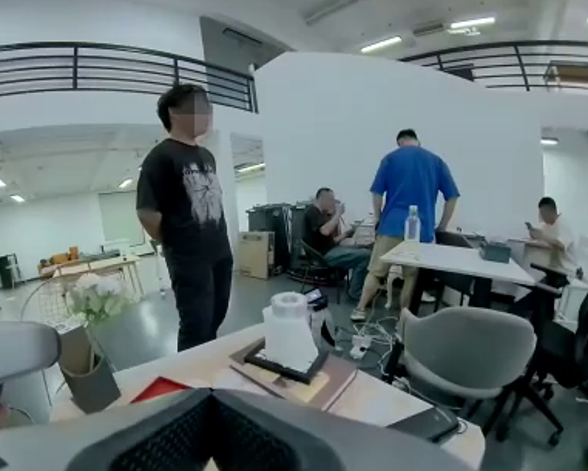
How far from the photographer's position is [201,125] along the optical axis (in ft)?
3.182

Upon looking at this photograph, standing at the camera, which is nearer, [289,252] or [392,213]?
[392,213]

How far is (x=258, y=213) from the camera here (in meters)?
3.369

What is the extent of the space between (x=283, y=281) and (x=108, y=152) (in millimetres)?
3469

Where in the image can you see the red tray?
(161, 389)

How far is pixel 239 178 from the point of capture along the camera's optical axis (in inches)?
208.71

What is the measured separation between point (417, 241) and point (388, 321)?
947 millimetres

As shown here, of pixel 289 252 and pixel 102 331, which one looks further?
pixel 289 252

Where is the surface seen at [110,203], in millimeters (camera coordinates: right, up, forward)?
(-4101, 904, 4263)

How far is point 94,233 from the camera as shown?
3.916 m

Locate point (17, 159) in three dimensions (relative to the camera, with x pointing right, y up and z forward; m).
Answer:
(-3.790, 1.352, 1.821)

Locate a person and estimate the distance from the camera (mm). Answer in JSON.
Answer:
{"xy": [189, 232], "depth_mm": 933}

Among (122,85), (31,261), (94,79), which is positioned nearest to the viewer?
(94,79)

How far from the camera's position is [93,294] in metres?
0.348

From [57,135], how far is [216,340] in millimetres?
3284

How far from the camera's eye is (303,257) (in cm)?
301.8

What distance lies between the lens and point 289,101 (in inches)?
140.32

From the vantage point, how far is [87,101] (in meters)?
1.907

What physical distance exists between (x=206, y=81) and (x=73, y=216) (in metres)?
3.938
